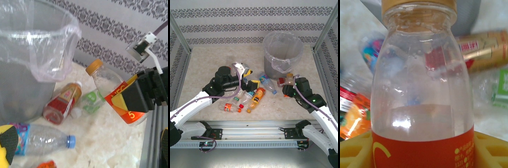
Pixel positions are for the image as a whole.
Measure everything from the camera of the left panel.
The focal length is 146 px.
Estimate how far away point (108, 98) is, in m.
0.298
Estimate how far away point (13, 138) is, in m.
0.089
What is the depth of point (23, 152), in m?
0.312
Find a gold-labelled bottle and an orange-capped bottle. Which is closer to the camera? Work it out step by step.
Gold-labelled bottle: pixel (65, 101), depth ≈ 42.5 cm
Orange-capped bottle: pixel (106, 81), depth ≈ 30.0 cm
Comparison: 30.0 < 42.5
Closer: orange-capped bottle
